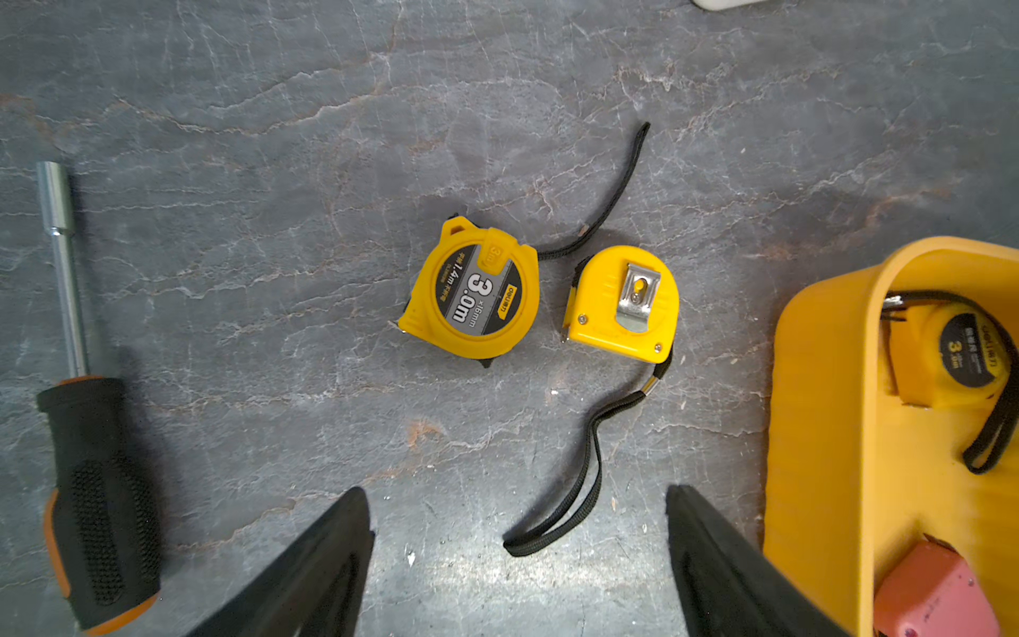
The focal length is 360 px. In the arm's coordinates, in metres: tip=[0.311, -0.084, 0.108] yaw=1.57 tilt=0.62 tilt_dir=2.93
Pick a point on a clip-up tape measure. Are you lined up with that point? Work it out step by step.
Clip-up tape measure: at (623, 299)
Going straight down, the gripper lands at: (489, 436)
Offset right in the picture ≈ 0.067 m
Offset up in the picture ≈ 0.066 m
Picture right, in the arm's axes = (cos(yaw), sin(yaw)) = (cos(1.57), sin(1.57)) = (0.001, 1.000)
Picture up, in the arm's axes = (-sin(yaw), cos(yaw)) = (-1.000, 0.001)
Move = offset right · picture right + offset up · picture up = 0.067 · (0.001, 1.000) + 0.066 · (-1.000, 0.001) = (-0.066, 0.067) m
Target = tip + move = (0.311, -0.084) + (-0.066, 0.067) = (0.245, -0.017) m
Distance to move = √((-0.066)² + 0.067²) = 0.094 m
Lined up (within 0.02 m)? 0.094 ≥ 0.02, so no
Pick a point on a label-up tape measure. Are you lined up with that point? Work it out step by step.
Label-up tape measure: at (473, 291)
Going straight down, the gripper lands at: (489, 436)
Offset right in the picture ≈ -0.010 m
Offset up in the picture ≈ 0.068 m
Picture right, in the arm's axes = (cos(yaw), sin(yaw)) = (cos(1.57), sin(1.57)) = (0.001, 1.000)
Picture up, in the arm's axes = (-sin(yaw), cos(yaw)) = (-1.000, 0.001)
Move = offset right · picture right + offset up · picture up = -0.010 · (0.001, 1.000) + 0.068 · (-1.000, 0.001) = (-0.068, -0.010) m
Target = tip + move = (0.311, -0.084) + (-0.068, -0.010) = (0.243, -0.094) m
Distance to move = √((-0.068)² + (-0.010)²) = 0.069 m
Lined up (within 0.02 m)? 0.069 ≥ 0.02, so no
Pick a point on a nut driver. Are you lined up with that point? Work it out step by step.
Nut driver: at (100, 496)
Going straight down, the gripper lands at: (489, 436)
Offset right in the picture ≈ -0.160 m
Offset up in the picture ≈ -0.012 m
Picture right, in the arm's axes = (cos(yaw), sin(yaw)) = (cos(1.57), sin(1.57)) = (0.001, 1.000)
Picture up, in the arm's axes = (-sin(yaw), cos(yaw)) = (-1.000, 0.001)
Move = offset right · picture right + offset up · picture up = -0.160 · (0.001, 1.000) + (-0.012) · (-1.000, 0.001) = (0.012, -0.160) m
Target = tip + move = (0.311, -0.084) + (0.012, -0.160) = (0.323, -0.244) m
Distance to move = √(0.012² + (-0.160)²) = 0.160 m
Lined up (within 0.02 m)? 0.160 ≥ 0.02, so no
